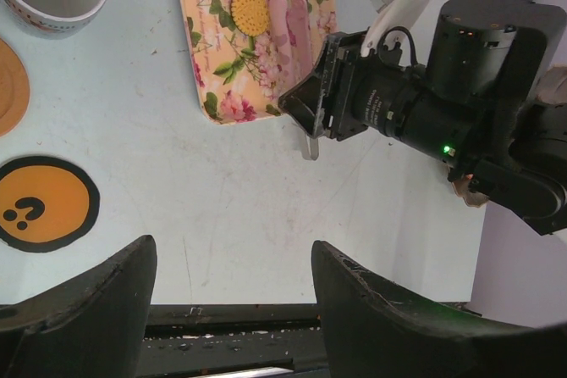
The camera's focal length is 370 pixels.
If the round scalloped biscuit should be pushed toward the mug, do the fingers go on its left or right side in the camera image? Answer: right
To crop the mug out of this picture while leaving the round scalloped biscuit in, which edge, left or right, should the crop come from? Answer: left
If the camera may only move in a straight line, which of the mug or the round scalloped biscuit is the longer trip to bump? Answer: the round scalloped biscuit
